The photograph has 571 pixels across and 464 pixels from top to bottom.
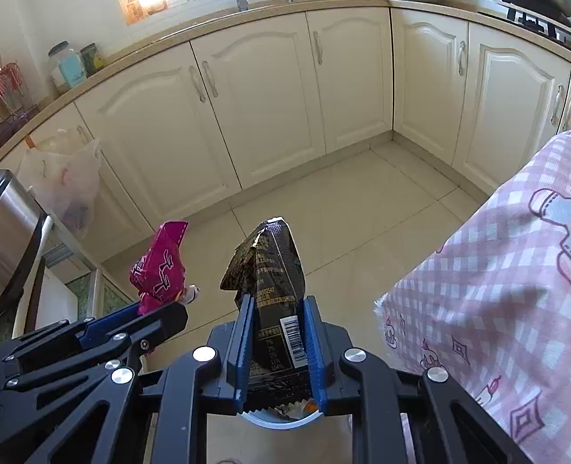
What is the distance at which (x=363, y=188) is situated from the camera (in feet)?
3.844

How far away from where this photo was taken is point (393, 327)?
1.292 feet

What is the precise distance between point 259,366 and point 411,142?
4.642 feet

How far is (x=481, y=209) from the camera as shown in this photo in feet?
0.612

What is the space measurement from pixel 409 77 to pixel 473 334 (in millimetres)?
1222

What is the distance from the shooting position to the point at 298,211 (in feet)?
3.767

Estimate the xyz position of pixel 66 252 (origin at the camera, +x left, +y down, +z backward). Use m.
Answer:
(0.605, 0.053, -0.572)

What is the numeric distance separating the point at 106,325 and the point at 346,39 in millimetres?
1174

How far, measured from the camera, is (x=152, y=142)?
2.783ft

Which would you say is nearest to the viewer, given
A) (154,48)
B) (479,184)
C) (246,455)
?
(246,455)

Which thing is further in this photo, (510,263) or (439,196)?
(439,196)

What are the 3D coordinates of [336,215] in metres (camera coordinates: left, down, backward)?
(-0.208, -0.067, -1.095)

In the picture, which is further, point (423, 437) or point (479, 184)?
point (479, 184)

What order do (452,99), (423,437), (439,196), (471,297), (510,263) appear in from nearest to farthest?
1. (423,437)
2. (510,263)
3. (471,297)
4. (452,99)
5. (439,196)

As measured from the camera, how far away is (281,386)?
10.0 centimetres

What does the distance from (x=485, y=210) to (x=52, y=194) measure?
0.992m

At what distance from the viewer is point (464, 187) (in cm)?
104.0

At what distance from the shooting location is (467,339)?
0.582ft

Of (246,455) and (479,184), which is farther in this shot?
(479,184)

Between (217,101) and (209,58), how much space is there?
16.5cm

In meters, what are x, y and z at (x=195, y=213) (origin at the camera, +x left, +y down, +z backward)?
(0.391, -0.081, -1.142)

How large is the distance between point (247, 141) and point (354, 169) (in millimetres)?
537

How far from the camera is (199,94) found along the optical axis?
813 mm
